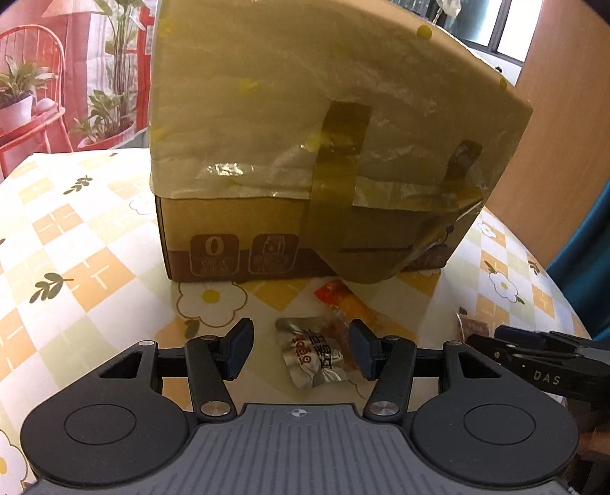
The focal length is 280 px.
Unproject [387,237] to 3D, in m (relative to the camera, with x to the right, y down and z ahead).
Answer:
(0.070, -0.015, 0.221)

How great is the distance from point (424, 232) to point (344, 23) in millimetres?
179

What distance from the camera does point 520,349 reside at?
16.9 centimetres

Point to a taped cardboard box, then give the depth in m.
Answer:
(305, 152), 0.157 m

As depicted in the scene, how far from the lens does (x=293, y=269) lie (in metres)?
0.23

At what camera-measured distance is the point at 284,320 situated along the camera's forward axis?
212mm

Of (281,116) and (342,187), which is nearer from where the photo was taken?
(281,116)

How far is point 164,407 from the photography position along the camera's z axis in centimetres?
5.6

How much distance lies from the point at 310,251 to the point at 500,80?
20.5cm

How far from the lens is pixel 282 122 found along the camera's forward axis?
141 millimetres

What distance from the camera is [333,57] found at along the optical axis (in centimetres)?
11.9

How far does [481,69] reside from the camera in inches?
5.16

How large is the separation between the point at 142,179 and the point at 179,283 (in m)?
0.18

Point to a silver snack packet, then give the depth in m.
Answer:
(313, 354), 0.189 m

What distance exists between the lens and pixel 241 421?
55mm

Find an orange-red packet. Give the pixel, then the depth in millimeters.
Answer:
[339, 297], 224 millimeters

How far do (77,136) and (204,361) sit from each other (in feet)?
3.68

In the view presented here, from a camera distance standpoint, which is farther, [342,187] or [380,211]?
[380,211]

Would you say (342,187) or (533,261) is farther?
(533,261)

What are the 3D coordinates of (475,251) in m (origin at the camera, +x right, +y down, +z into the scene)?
(0.254, -0.008, 0.355)
